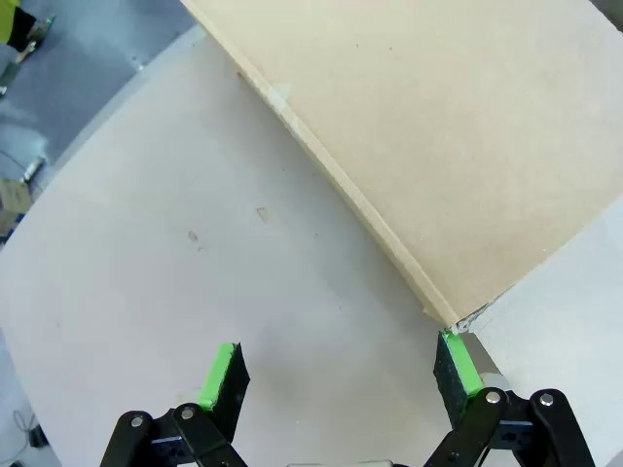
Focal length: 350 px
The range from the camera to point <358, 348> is 230 millimeters.
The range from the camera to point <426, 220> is 130 millimeters.
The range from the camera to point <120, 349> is 266 millimeters.
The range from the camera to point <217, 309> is 253 millimeters.
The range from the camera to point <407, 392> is 220 millimeters.
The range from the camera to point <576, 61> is 124 millimeters.
